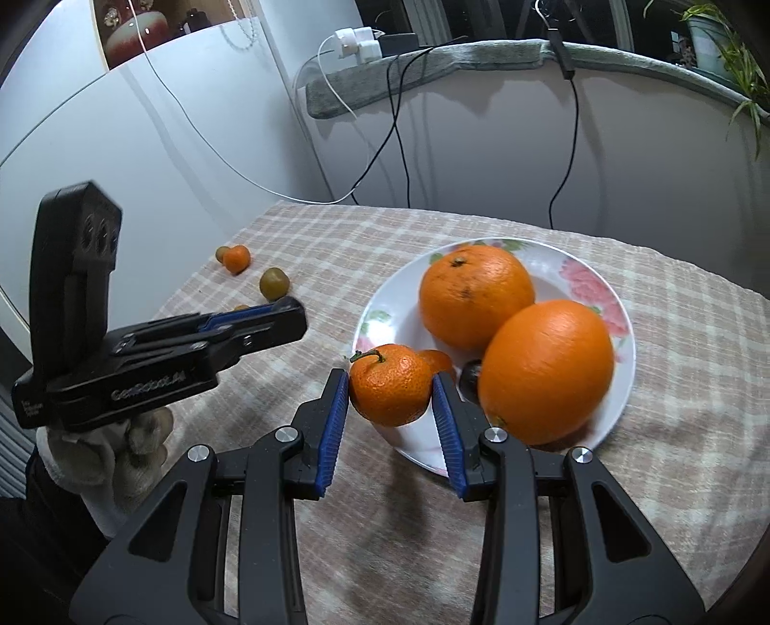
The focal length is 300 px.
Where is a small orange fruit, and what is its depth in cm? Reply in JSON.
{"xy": [389, 378], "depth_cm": 11.0}
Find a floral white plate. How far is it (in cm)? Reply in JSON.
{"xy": [559, 276], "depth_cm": 18.7}
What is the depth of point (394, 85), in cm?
35.7
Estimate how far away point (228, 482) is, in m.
0.061
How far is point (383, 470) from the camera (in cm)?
15.2
